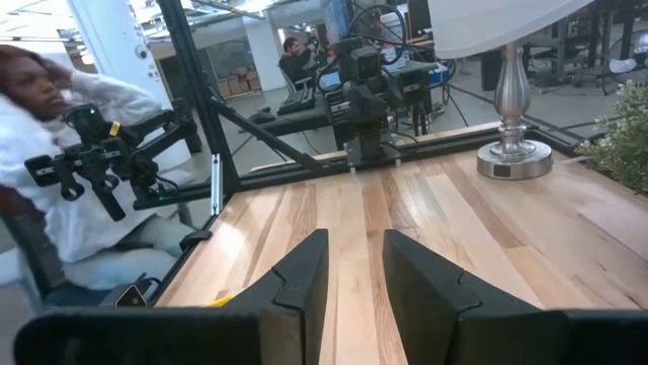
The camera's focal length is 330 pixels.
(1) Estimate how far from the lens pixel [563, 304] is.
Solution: 334 mm
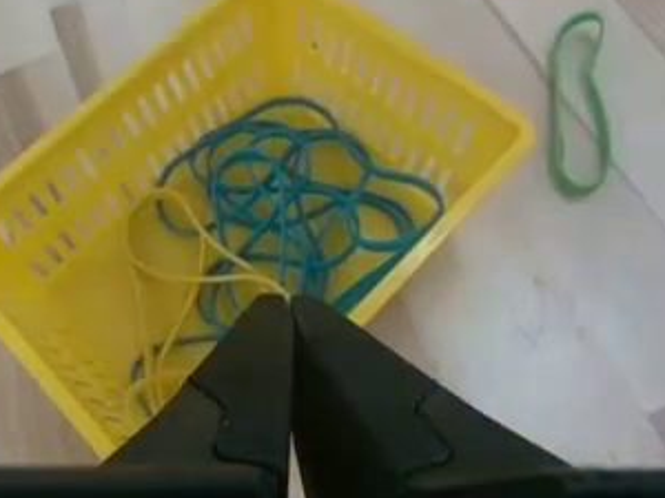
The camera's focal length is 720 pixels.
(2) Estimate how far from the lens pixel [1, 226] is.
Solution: 217 mm
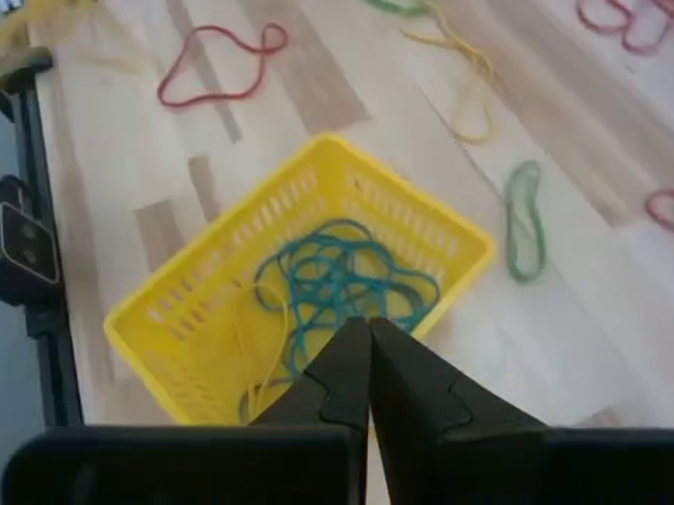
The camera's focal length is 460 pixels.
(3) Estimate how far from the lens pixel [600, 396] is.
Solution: 229 mm
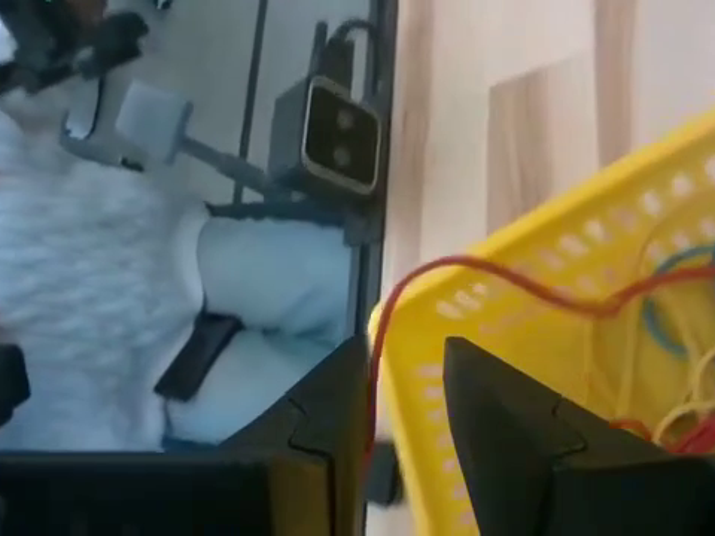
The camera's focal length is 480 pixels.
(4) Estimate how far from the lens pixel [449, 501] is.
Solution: 130 mm
